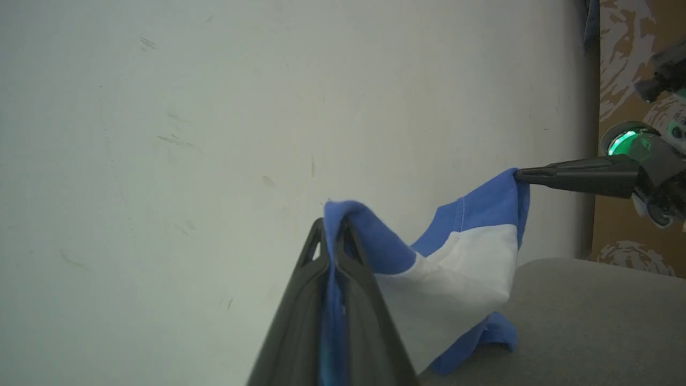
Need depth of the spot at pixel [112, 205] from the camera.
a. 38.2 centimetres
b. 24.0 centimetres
b
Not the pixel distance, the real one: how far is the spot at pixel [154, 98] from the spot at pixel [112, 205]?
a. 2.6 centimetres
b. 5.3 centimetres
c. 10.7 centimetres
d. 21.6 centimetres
c
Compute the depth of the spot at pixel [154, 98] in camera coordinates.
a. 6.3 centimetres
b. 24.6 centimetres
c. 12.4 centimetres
b
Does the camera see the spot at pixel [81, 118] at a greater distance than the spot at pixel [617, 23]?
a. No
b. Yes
a
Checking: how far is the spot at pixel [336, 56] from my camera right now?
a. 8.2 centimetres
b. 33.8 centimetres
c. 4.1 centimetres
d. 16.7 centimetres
b
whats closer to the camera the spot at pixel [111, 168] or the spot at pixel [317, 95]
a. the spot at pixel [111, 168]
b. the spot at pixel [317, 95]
a
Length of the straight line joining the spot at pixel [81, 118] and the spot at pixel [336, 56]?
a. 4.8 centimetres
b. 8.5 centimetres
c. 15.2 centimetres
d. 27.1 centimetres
d
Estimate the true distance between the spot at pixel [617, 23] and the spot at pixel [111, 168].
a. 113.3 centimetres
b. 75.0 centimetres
a
